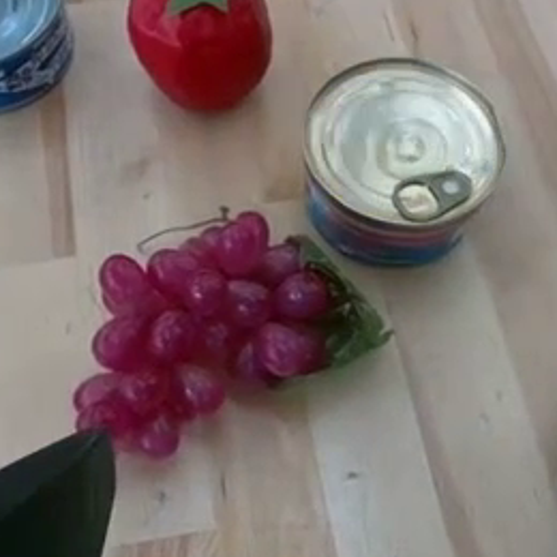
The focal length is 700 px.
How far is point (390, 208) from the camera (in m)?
0.279
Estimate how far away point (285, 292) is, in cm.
26.1
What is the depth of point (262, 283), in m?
0.269
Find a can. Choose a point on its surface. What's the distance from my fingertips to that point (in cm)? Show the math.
Where the fingertips would meet: pixel (344, 451), depth ≈ 11.0 cm
Can: pixel (405, 138), depth ≈ 29.2 cm
Ahead = object depth - fingertip depth = 29.2 - 11.0 = 18.2 cm
Right of the fingertips ≈ 4.3 cm
Down from the fingertips ≈ -10.0 cm
Total distance = sqrt(ahead^2 + right^2 + down^2) = sqrt(18.2^2 + 4.3^2 + (-10.0)^2) = 21.2 cm
